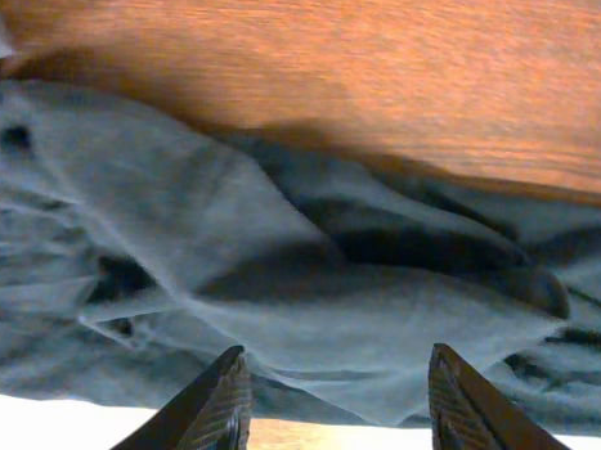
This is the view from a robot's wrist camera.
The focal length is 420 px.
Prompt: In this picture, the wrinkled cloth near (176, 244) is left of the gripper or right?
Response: Left

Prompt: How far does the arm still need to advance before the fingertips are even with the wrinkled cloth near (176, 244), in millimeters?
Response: Roughly 97 mm

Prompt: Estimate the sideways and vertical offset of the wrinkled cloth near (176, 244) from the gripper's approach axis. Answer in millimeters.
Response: Left 76 mm; down 23 mm

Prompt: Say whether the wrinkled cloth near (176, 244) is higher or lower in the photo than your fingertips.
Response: Higher

